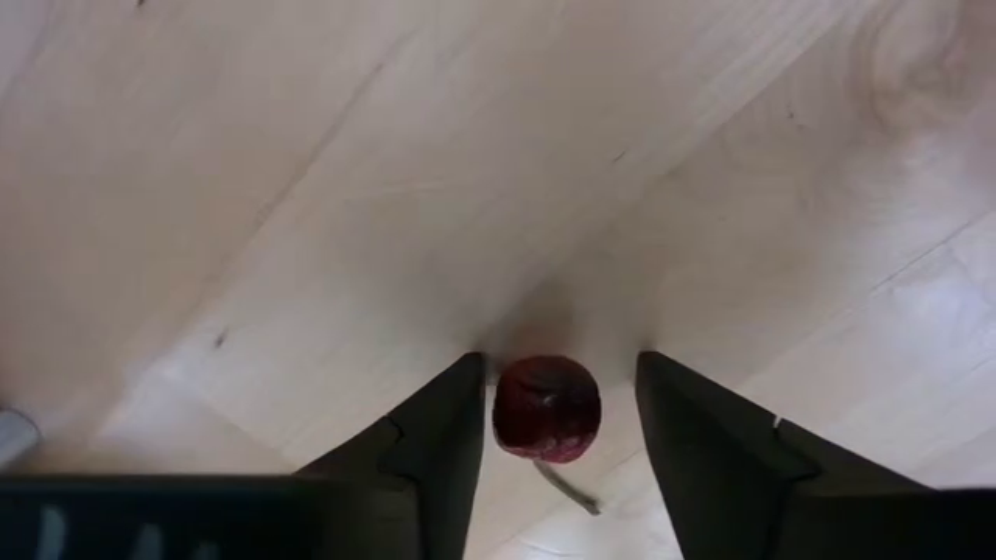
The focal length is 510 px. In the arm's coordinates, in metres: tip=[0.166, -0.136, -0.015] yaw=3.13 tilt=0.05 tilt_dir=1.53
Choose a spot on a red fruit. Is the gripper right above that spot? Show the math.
Red fruit: at (547, 408)
Where the gripper would land: (548, 372)
Gap right in the picture: about -0.001 m
Gap up in the picture: about 0.001 m
Picture right, in the arm's axes = (cos(yaw), sin(yaw)) = (cos(3.13), sin(3.13)) = (-1.000, 0.012)
Picture up, in the arm's axes = (-sin(yaw), cos(yaw)) = (-0.012, -1.000)
Move = gap right * picture right + gap up * picture up = -0.001 * (-1.000, 0.012) + 0.001 * (-0.012, -1.000) = (0.001, -0.001) m
New position = tip + move = (0.166, -0.136) + (0.001, -0.001) = (0.167, -0.137) m
Distance to move = sqrt(0.001^2 + (-0.001)^2) = 0.001 m
Lined up (within 0.02 m)? 0.001 < 0.02, so yes
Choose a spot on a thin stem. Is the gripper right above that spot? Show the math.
Thin stem: at (568, 490)
Where the gripper would land: (548, 372)
Gap right in the picture: about 0.006 m
Gap up in the picture: about -0.036 m
Picture right, in the arm's axes = (cos(yaw), sin(yaw)) = (cos(3.13), sin(3.13)) = (-1.000, 0.012)
Picture up, in the arm's axes = (-sin(yaw), cos(yaw)) = (-0.012, -1.000)
Move = gap right * picture right + gap up * picture up = 0.006 * (-1.000, 0.012) + (-0.036) * (-0.012, -1.000) = (-0.006, 0.036) m
New position = tip + move = (0.166, -0.136) + (-0.006, 0.036) = (0.160, -0.100) m
Distance to move = sqrt((-0.006)^2 + 0.036^2) = 0.036 m
Lined up (within 0.02 m)? 0.036 >= 0.02, so no
